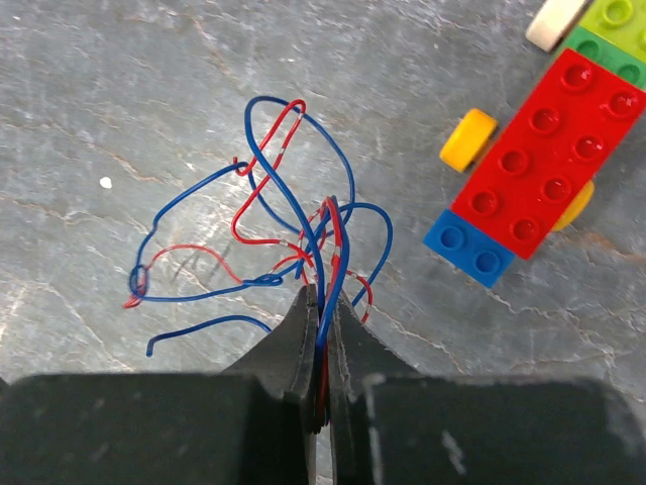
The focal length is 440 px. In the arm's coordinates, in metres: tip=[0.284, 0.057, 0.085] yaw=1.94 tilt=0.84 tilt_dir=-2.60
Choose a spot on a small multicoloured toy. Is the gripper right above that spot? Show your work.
Small multicoloured toy: pixel (624, 60)
Going straight down, the gripper lands at: (352, 268)
Offset right in the image ≈ 0.102 m
Offset up in the image ≈ 0.082 m
Image right, in the arm's axes = (cos(yaw), sin(yaw)) = (cos(1.94), sin(1.94)) = (-0.361, 0.933)
Image up, in the arm's axes = (-sin(yaw), cos(yaw)) = (-0.933, -0.361)
Move = offset right · image right + offset up · image up = 0.102 · (-0.361, 0.933) + 0.082 · (-0.933, -0.361) = (-0.113, 0.066) m
Goal = tip + move = (0.284, 0.057) + (-0.113, 0.066) = (0.171, 0.123) m
Length of the move = √((-0.113)² + 0.066²) = 0.131 m
Lined up (within 0.02 m)? 0.131 ≥ 0.02, so no
